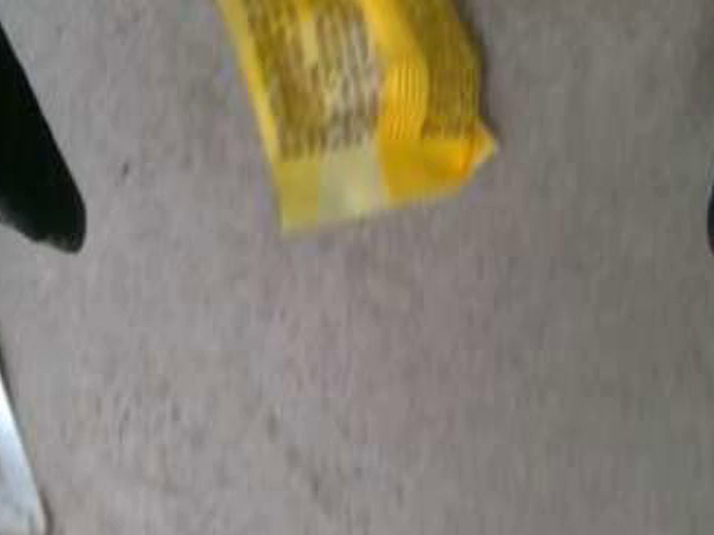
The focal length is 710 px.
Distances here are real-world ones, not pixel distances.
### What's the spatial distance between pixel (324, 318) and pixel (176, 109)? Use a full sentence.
The vector from pixel (324, 318) to pixel (176, 109) has a length of 7.3 centimeters.

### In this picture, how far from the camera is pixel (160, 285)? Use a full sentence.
Seen from the camera, pixel (160, 285) lies at a depth of 25.3 centimeters.

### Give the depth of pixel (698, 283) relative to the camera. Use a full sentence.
The scene depth at pixel (698, 283) is 15.7 centimeters.

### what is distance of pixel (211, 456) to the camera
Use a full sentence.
Seen from the camera, pixel (211, 456) lies at a depth of 24.9 centimeters.

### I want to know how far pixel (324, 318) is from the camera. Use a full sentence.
The camera sees pixel (324, 318) at a depth of 21.7 centimeters.

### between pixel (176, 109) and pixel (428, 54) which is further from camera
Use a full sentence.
Of pixel (176, 109) and pixel (428, 54), the camera is farther from pixel (176, 109).

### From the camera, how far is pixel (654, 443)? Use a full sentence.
The distance from the camera to pixel (654, 443) is 16.7 centimeters.

